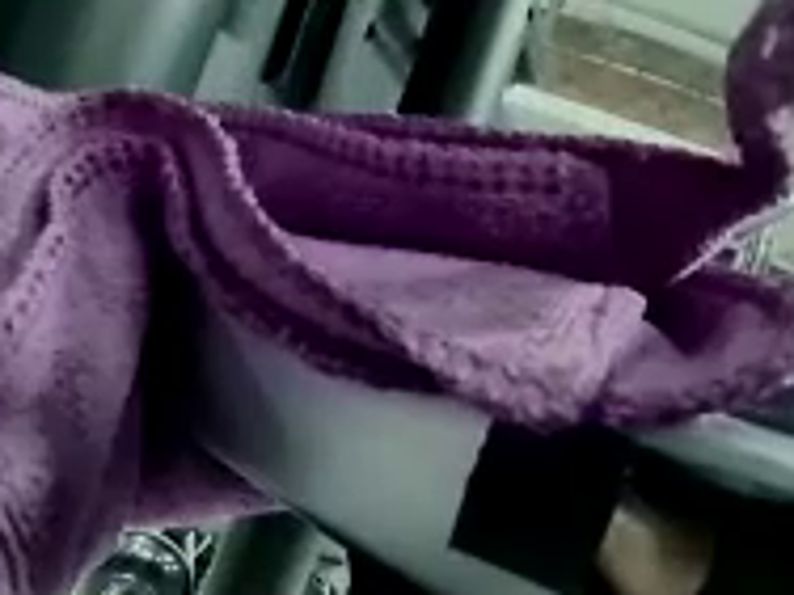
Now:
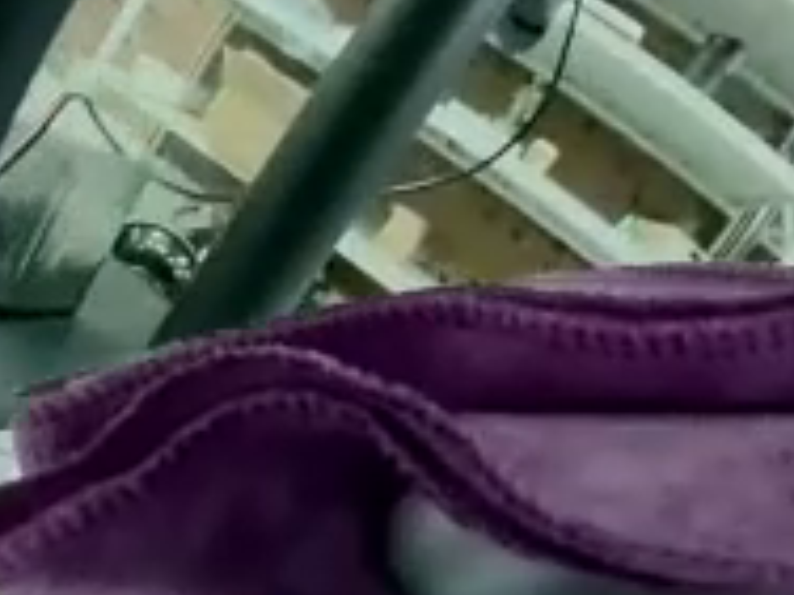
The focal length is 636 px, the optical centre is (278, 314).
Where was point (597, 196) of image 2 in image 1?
hidden
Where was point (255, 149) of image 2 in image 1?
hidden
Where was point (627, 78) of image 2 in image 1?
hidden
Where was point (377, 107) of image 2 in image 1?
out of view
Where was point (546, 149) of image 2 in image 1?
hidden
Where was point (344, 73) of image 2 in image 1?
out of view
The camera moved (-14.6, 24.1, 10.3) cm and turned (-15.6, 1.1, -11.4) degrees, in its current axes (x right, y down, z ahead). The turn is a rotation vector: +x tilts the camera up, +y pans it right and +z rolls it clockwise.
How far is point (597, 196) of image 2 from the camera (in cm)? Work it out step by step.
In image 1: hidden, so can't triangulate
Estimated depth: about 209.0 cm
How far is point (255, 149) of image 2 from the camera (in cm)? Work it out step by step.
In image 1: hidden, so can't triangulate
Estimated depth: about 165.6 cm
